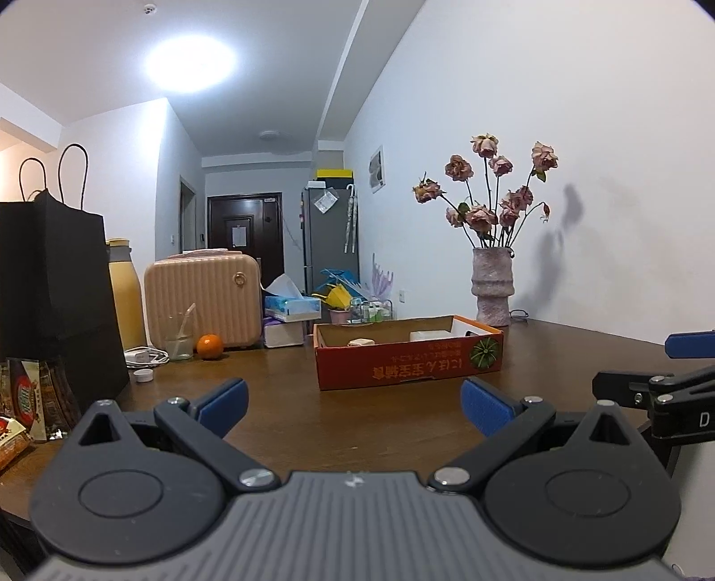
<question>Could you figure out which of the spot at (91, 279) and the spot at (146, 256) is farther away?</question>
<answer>the spot at (146, 256)</answer>
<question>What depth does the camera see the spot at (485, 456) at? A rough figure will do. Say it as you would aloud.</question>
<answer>seven centimetres</answer>
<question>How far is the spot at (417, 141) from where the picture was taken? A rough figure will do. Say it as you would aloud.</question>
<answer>one hundred eighty-seven centimetres</answer>
